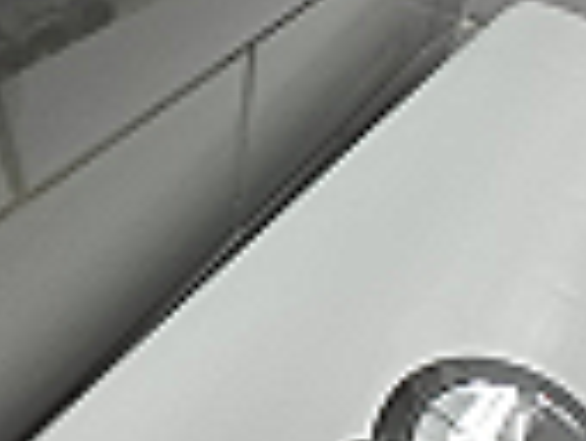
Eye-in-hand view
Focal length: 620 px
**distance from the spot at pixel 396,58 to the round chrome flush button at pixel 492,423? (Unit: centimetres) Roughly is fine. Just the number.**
20

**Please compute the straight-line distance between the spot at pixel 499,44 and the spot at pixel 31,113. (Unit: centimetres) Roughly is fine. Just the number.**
24

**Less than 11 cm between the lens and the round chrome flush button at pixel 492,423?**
No.

